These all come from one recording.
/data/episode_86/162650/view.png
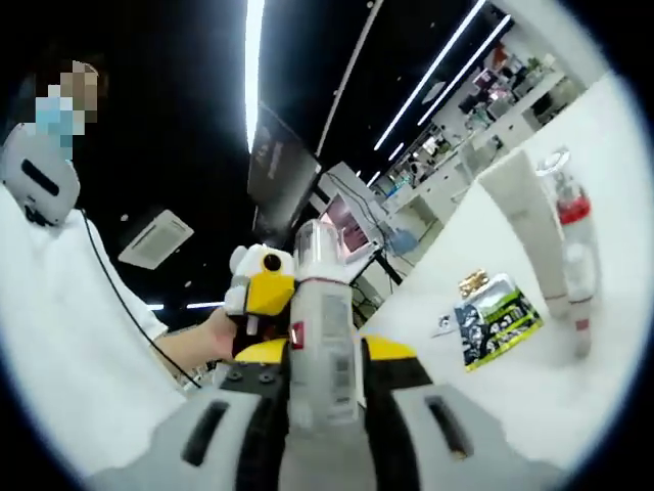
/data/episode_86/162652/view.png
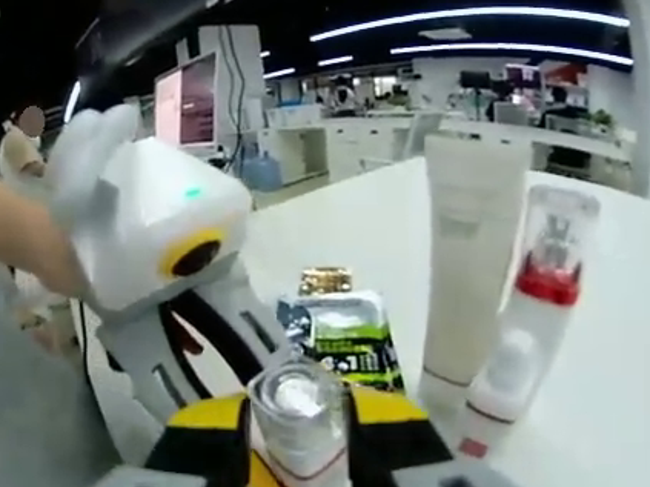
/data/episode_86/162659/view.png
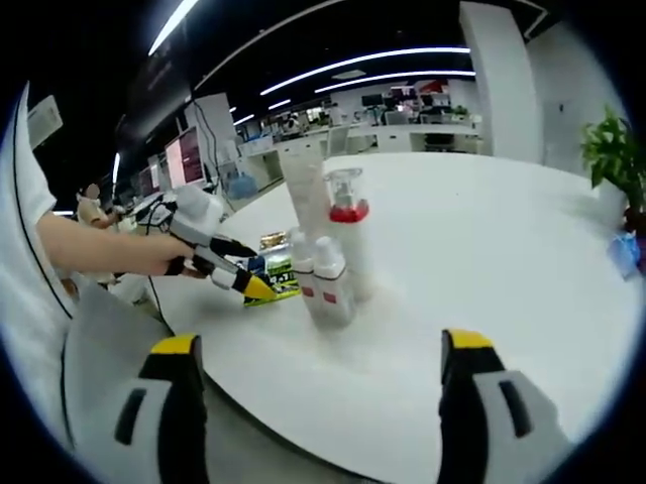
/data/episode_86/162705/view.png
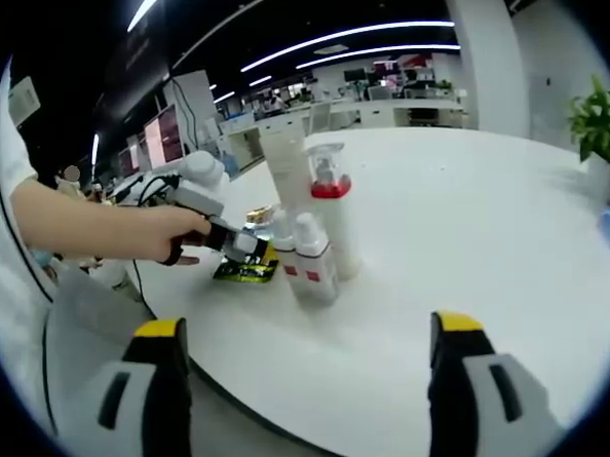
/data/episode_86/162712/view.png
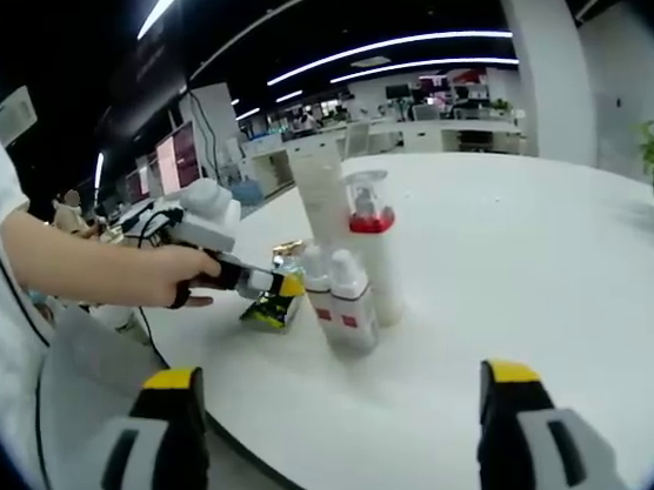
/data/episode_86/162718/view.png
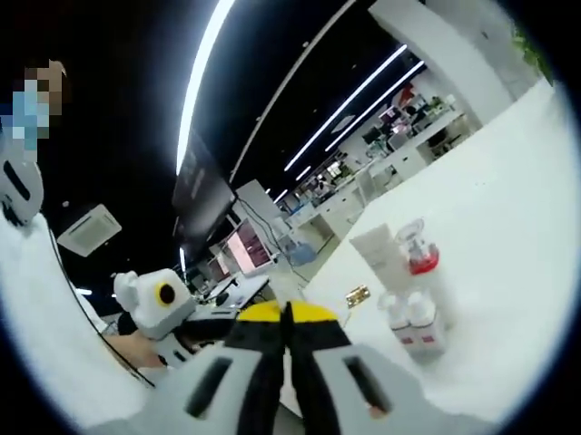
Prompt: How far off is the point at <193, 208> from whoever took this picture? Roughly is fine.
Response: Approx. 3 ft

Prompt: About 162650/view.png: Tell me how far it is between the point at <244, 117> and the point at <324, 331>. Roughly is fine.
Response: Approx. 8 ft

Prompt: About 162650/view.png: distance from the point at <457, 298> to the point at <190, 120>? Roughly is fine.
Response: Approx. 8 ft

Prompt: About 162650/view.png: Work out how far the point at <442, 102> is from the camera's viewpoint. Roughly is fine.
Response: Approx. 13 ft

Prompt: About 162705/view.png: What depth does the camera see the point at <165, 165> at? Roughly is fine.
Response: Approx. 2 ft

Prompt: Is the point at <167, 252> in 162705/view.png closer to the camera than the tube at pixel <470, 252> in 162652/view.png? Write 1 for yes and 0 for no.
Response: 0

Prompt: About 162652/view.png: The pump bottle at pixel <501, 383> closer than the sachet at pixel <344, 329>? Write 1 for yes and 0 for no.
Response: 1

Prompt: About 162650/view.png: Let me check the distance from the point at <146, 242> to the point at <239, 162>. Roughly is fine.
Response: Approx. 5 ft

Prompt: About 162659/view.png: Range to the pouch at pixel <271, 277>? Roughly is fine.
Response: Approx. 1 ft

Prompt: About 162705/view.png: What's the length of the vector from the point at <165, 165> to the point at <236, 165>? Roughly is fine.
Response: Approx. 10 ft

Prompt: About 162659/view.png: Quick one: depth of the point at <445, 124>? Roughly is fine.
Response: Approx. 8 ft

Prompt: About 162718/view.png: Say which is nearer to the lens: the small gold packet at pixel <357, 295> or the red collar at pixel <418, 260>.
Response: The red collar

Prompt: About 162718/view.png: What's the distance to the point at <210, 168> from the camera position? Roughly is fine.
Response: Approx. 2 ft

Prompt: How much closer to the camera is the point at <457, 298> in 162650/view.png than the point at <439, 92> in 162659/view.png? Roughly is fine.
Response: 11 ft

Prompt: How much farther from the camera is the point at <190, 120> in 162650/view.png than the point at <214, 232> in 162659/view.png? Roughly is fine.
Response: 4 ft

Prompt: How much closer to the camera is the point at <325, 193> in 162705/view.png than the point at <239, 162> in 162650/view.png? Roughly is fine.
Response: 8 ft

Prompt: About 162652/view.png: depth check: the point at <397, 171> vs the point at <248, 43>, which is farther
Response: The point at <248, 43>

